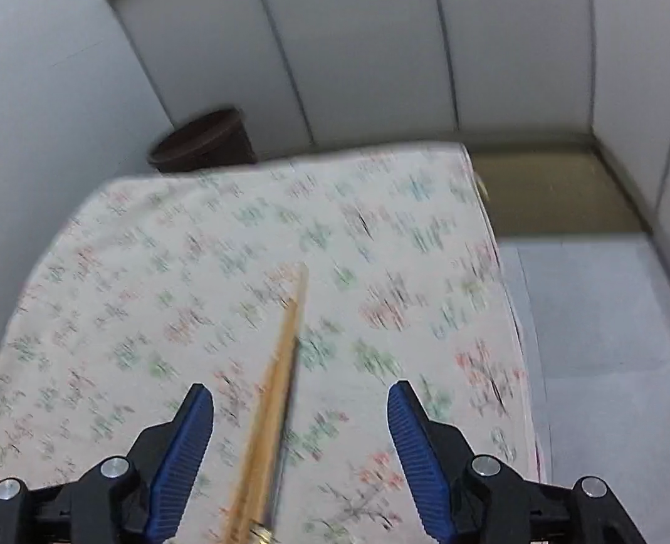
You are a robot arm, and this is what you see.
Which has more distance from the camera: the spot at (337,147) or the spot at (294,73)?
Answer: spot at (337,147)
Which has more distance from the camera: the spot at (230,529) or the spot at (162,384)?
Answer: spot at (162,384)
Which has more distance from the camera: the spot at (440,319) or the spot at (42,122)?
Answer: spot at (42,122)
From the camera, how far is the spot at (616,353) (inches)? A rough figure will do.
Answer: 21
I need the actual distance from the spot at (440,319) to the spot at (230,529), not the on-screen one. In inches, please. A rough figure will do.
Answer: 9
